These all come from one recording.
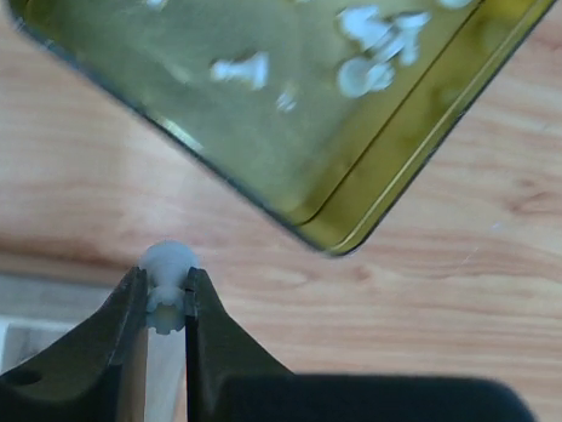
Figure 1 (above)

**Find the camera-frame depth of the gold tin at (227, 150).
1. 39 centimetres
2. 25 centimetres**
2

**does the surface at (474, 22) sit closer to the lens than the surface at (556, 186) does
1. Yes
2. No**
1

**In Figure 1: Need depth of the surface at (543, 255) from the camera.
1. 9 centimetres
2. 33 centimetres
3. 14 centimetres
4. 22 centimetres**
2

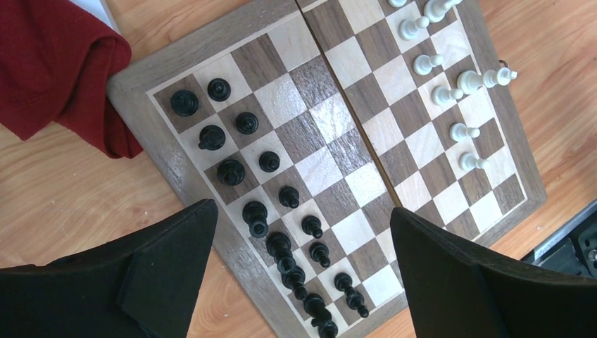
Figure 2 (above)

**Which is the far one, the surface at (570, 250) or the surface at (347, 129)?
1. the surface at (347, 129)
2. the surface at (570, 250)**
2

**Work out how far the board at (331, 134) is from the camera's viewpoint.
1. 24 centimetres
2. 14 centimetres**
1

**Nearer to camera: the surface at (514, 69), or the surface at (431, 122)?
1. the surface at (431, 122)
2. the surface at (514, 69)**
1

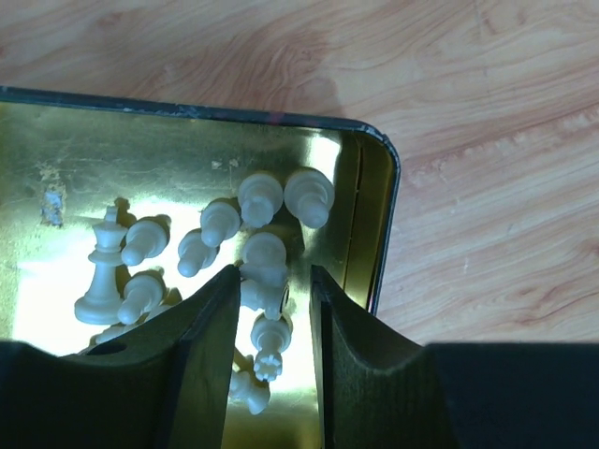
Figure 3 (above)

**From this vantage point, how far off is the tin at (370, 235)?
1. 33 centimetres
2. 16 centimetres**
2

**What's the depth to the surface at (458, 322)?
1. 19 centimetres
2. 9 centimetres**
1

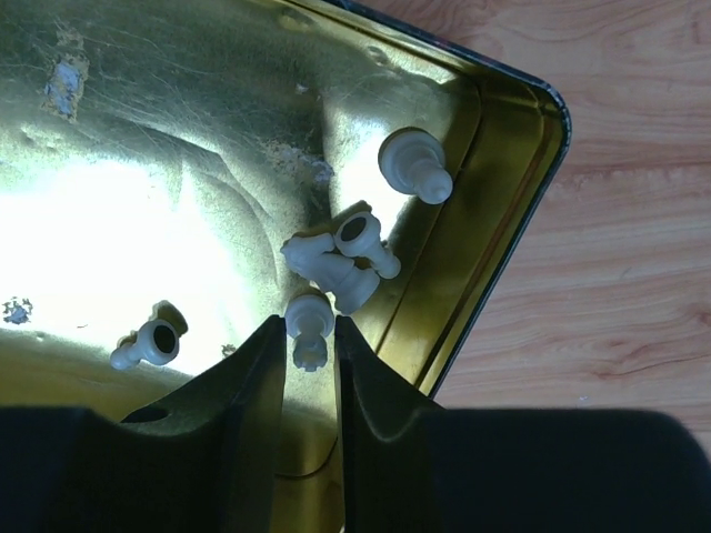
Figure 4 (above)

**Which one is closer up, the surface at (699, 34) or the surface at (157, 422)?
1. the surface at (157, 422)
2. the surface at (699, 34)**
1

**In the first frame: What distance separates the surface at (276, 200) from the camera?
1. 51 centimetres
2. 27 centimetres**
2

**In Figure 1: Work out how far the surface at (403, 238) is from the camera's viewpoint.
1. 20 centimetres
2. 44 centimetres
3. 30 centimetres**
3

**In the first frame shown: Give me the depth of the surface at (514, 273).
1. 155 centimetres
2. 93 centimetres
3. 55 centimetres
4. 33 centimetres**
4

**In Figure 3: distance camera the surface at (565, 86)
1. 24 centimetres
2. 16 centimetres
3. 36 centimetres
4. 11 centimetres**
2

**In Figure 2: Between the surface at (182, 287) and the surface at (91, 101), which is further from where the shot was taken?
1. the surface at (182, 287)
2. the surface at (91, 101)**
2

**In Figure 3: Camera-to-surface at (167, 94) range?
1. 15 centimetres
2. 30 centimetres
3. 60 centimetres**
1

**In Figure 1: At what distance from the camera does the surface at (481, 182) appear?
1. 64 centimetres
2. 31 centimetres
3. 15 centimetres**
2

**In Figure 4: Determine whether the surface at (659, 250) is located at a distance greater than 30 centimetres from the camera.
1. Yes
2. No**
2

